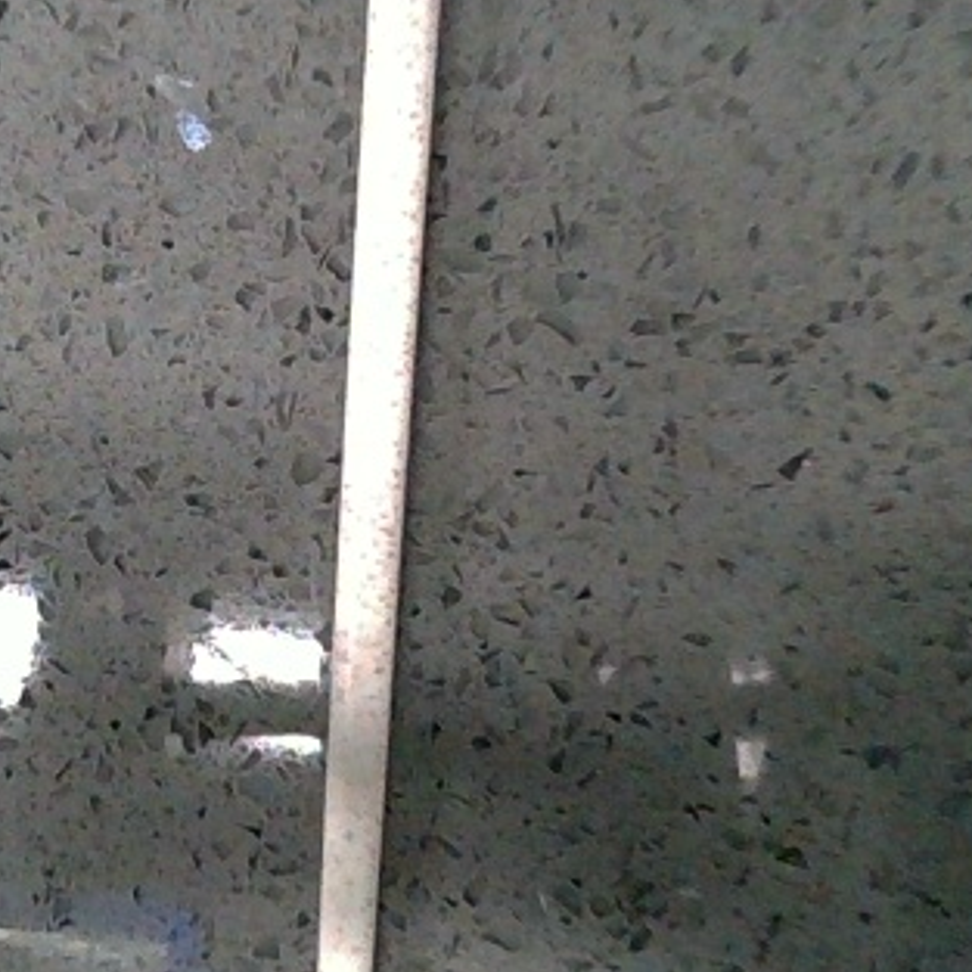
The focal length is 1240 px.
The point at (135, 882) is 0.0 cm above the floor.
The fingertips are 2.6 cm off the floor.
